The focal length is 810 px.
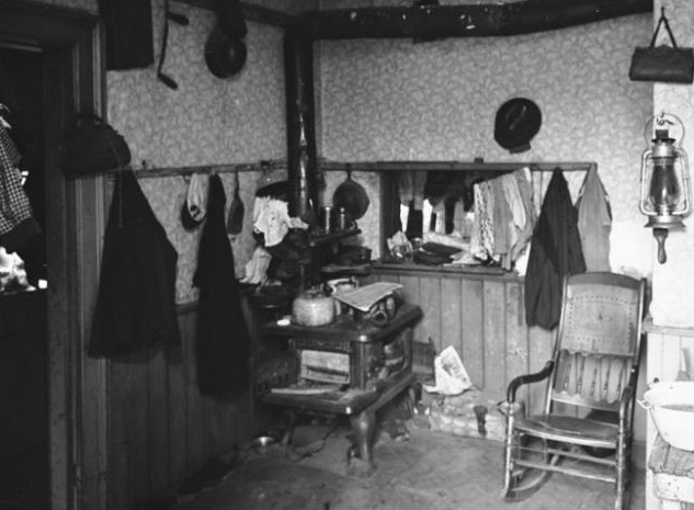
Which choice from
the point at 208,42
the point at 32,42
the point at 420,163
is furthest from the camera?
the point at 420,163

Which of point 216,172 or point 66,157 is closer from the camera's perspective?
point 66,157

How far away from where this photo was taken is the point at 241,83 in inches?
207

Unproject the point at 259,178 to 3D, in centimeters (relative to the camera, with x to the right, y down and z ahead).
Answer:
(-60, -53, 552)

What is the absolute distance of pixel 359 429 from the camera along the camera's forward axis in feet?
16.2

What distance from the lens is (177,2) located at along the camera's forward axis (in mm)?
4603

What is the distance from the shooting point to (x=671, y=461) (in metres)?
3.13

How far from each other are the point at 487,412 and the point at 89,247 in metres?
2.85

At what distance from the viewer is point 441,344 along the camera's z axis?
5843mm

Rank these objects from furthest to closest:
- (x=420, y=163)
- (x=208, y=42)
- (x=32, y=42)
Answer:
(x=420, y=163) > (x=208, y=42) > (x=32, y=42)

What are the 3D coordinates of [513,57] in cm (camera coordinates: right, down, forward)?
(114, -135, 543)

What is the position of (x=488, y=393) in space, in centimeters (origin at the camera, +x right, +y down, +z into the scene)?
(98, 95, 568)

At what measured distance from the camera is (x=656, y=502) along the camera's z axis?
4.03 m

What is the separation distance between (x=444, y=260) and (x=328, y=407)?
150cm

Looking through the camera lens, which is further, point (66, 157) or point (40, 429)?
point (40, 429)

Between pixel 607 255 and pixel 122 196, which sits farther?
pixel 607 255

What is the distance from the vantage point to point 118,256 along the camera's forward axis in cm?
418

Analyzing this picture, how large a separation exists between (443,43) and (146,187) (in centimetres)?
243

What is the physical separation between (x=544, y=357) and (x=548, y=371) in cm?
63

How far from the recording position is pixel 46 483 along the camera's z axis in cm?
436

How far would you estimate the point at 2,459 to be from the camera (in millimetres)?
4986

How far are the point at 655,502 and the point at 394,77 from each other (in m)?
3.31

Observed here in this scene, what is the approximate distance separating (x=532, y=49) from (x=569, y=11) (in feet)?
1.48
